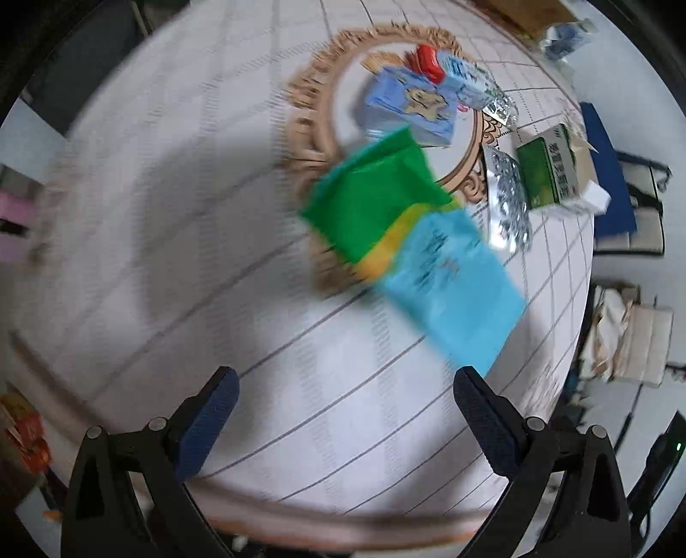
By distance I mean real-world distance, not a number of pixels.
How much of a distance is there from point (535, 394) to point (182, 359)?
41.8 centimetres

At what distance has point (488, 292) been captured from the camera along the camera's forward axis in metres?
0.212

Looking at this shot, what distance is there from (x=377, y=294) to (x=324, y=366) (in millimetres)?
74

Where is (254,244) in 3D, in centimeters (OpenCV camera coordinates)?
(-7.2, -3.8, 19.8)

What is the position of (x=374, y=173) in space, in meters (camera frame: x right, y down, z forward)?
(0.020, -0.085, 0.174)

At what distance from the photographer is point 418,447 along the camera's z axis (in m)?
0.233

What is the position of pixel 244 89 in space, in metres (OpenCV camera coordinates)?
(-0.101, -0.201, 0.190)

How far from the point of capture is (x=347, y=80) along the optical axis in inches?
8.45

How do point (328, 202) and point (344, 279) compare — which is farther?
point (344, 279)

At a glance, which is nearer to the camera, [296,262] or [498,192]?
[296,262]

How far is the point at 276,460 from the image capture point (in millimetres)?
200

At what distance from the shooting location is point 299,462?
0.205 m

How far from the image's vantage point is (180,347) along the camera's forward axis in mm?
183

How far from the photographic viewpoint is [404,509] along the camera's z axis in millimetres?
232

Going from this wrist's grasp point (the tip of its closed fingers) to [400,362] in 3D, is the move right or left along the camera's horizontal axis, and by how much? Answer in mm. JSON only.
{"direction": "right", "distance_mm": 49}

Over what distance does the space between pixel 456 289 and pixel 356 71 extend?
0.255m

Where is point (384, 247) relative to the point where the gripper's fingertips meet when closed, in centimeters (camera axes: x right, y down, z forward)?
(2.7, -6.6, 5.1)

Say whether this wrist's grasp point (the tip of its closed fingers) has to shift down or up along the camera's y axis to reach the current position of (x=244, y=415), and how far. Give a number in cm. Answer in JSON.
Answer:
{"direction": "down", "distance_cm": 6.9}

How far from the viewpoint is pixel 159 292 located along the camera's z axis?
0.178 metres

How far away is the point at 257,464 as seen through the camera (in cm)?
19.6

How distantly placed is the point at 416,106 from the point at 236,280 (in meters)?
0.231

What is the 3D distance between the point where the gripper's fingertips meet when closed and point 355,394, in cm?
10.2

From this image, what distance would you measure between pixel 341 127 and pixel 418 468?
35.6 centimetres

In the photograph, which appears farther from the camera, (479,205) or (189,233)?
(479,205)

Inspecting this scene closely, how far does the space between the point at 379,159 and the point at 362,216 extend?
48mm
